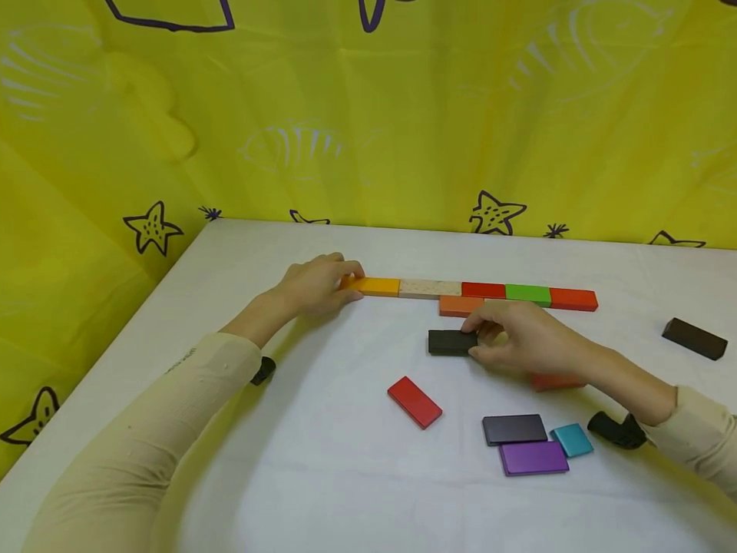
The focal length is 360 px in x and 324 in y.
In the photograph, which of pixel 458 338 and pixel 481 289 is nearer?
pixel 458 338

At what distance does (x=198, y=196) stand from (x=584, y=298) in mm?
642

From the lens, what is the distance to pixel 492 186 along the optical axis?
20.83 inches

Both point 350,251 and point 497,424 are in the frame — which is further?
point 350,251

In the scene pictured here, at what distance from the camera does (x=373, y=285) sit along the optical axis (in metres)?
0.531

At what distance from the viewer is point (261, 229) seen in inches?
25.58

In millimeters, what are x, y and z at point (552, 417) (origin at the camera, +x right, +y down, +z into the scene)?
(197, 167, 377)

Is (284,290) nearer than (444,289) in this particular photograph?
Yes

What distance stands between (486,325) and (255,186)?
0.440 meters

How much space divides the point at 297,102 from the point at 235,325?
322mm

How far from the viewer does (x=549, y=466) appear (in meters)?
0.348

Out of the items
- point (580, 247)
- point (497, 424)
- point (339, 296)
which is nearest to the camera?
point (497, 424)

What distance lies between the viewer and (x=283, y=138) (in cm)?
51.4

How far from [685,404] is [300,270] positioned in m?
0.415

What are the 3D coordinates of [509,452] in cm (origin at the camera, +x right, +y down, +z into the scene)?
(14.5, 20.0, 36.2)

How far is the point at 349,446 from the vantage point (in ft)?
1.285

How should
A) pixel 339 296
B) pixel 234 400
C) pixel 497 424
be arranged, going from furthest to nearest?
pixel 339 296 → pixel 234 400 → pixel 497 424

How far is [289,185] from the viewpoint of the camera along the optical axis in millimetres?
597

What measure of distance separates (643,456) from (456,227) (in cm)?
41.1

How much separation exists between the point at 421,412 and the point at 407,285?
0.200m

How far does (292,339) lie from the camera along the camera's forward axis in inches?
19.23

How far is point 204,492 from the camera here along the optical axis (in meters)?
0.375

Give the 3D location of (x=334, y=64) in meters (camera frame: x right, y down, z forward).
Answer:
(-0.040, -0.276, 0.429)
